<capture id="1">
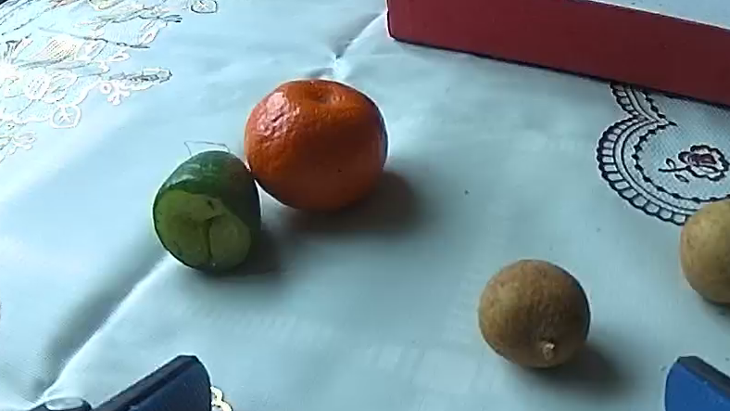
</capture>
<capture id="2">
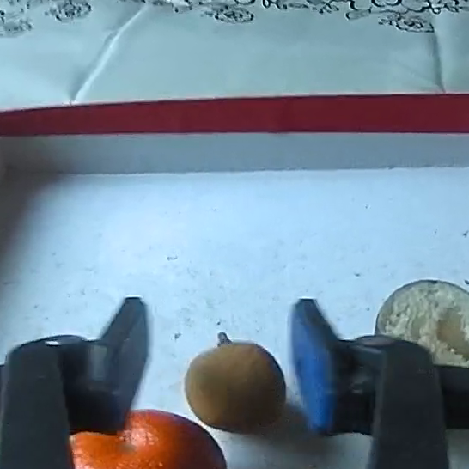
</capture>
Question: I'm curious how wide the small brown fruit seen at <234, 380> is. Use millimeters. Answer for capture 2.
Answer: Close to 30 millimetres.

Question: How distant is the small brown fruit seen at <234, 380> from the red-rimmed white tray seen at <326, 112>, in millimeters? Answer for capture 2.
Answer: I get 135 millimetres.

